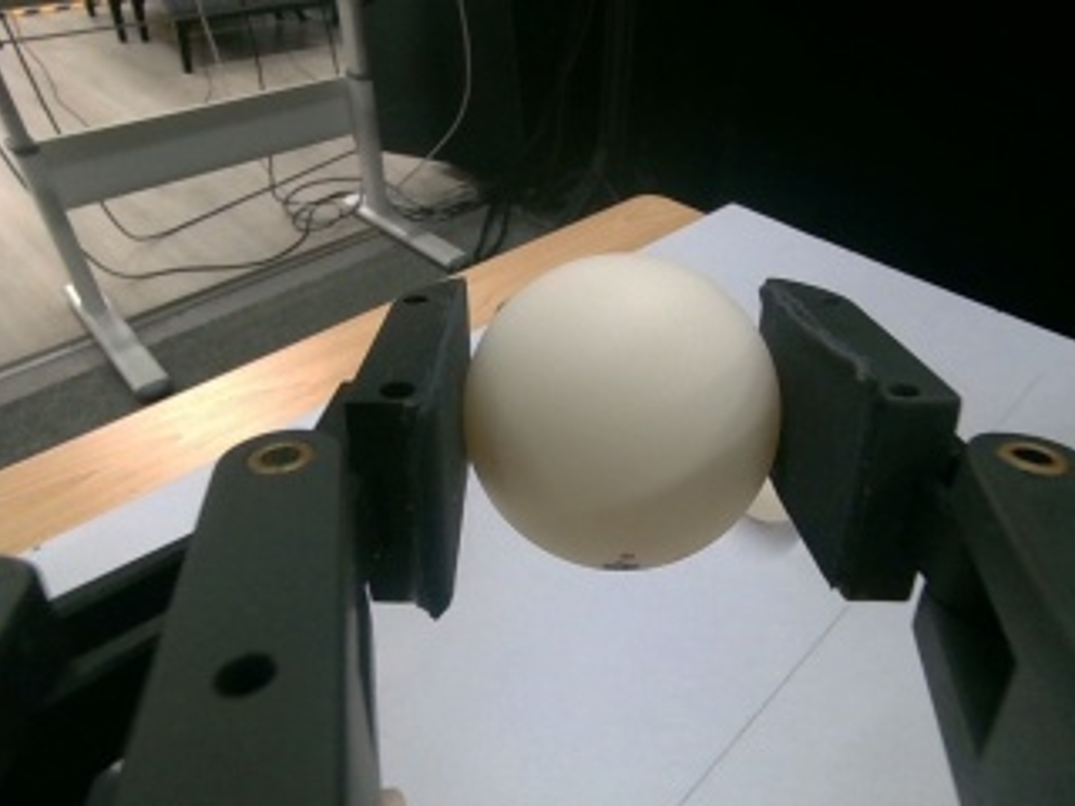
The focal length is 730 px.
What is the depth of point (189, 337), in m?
1.69
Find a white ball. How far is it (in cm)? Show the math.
Pixel: (623, 394)
Edge pixels: (621, 256), (621, 565)
Apparent span = 565 − 256 = 309 px
Physical span ≈ 4.5 cm
Distance = focal length × physical span / apparent span = 730 × 4.5 / 309 = 10.6 cm
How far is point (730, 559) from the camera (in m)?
0.37
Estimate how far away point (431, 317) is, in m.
0.10
